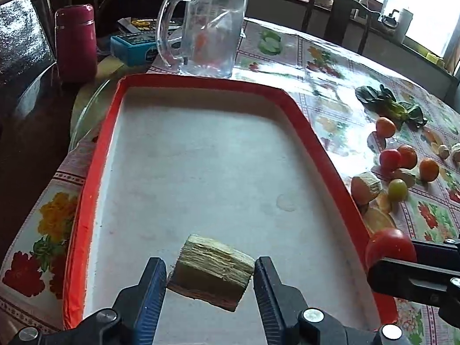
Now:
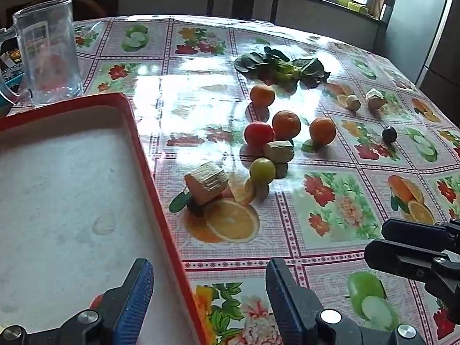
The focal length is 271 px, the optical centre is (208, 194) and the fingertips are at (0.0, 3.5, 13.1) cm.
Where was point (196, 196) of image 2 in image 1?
[358, 197]
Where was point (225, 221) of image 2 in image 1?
[375, 223]
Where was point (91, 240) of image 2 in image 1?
[275, 213]
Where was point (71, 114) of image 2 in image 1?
[230, 94]
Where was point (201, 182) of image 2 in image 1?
[368, 186]
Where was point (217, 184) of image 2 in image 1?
[377, 190]
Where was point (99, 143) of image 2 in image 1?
[264, 128]
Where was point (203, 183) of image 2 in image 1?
[369, 187]
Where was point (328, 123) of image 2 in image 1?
[435, 165]
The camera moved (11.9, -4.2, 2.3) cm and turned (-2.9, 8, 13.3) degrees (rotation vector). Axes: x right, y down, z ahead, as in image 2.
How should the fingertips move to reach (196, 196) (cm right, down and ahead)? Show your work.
Same point in image 1: (358, 197)
Lens distortion: too large to triangulate
Estimated depth ≈ 23.1 cm
Right of the camera = (x - centre x) · depth / focal length = (196 - 208) · 23.1 / 271 = -1.0 cm
Down from the camera = (y - centre y) · depth / focal length = (196 - 194) · 23.1 / 271 = 0.2 cm
Offset = (right, down, depth) - fingertips = (-1.0, 0.2, 23.1) - (0.0, 3.5, 13.1) = (-1.0, -3.3, 10.0) cm
If I closed now, would that point be between the fingertips? no
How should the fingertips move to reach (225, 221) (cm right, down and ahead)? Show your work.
Same point in image 1: (375, 223)
Lens distortion: too large to triangulate
Estimated depth ≈ 23.1 cm
Right of the camera = (x - centre x) · depth / focal length = (225 - 208) · 23.1 / 271 = 1.4 cm
Down from the camera = (y - centre y) · depth / focal length = (221 - 194) · 23.1 / 271 = 2.3 cm
Offset = (right, down, depth) - fingertips = (1.4, 2.3, 23.1) - (0.0, 3.5, 13.1) = (1.4, -1.2, 10.0) cm
If I closed now, would that point be between the fingertips? no
